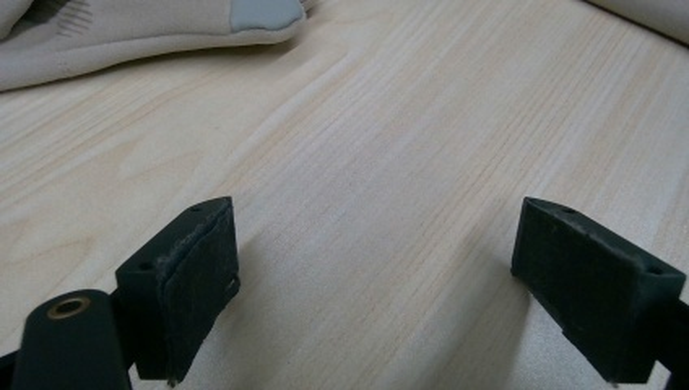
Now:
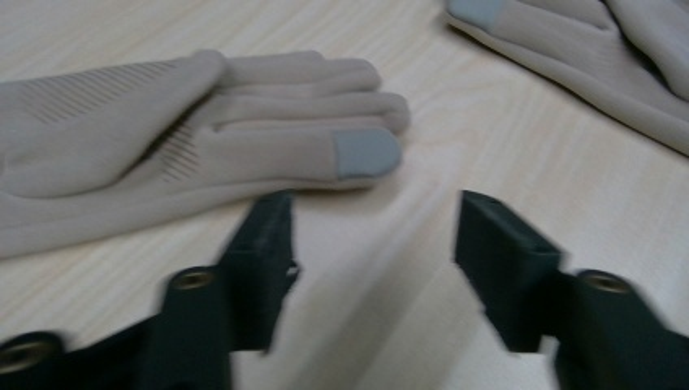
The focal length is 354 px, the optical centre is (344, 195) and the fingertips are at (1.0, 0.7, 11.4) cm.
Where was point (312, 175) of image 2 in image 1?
[205, 27]
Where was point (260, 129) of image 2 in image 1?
out of view
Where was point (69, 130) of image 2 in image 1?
out of view
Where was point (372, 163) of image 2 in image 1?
[269, 16]
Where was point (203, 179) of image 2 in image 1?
[97, 35]
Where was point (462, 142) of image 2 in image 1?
[376, 21]
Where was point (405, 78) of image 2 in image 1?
out of view
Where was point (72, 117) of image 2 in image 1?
out of view
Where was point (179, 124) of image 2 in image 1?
out of view
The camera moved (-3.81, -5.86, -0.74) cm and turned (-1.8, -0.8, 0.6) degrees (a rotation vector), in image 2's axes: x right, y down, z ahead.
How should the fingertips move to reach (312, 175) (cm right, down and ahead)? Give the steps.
In image 1: (205, 27)
Lens distortion: small
With the camera's turn undone = (205, 27) rotated by (1.8, 0.8, -0.6) degrees = (207, 16)
Shift in y = 16 - 175 = -159 px
Pixels from centre = 16 - 195 = -179 px
Depth = (focal length × move down - pixels from centre × move ahead) / shift = (354 × (-5.86) - (-179) × (-0.74)) / (-159) = (-2074.44 - 132.46) / (-159) = -2206.9 / (-159) = 13.9 cm
Right of the camera = (x - centre x) × depth / focal length = (312 - 344) × 13.9 / 354 = -1.3 cm
Down from the camera = (y - centre y) × depth / focal length = (175 - 195) × 13.9 / 354 = -0.8 cm
From the fingertips = (right, down, depth) - fingertips = (-1.3, -0.8, 13.9) - (1.0, 0.7, 11.4) = (-2.3, -1.5, 2.5) cm
Between the fingers? no
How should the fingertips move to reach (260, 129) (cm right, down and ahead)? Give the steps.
In image 1: out of view, so can't triangulate
Depth ≈ 15.4 cm
Right of the camera = (x - centre x) × depth / focal length = (260 - 344) × 15.4 / 354 = -3.7 cm
Down from the camera = (y - centre y) × depth / focal length = (129 - 195) × 15.4 / 354 = -2.9 cm
From the fingertips = (right, down, depth) - fingertips = (-3.7, -2.9, 15.4) - (1.0, 0.7, 11.4) = (-4.7, -3.6, 4.0) cm
Between the fingers? no
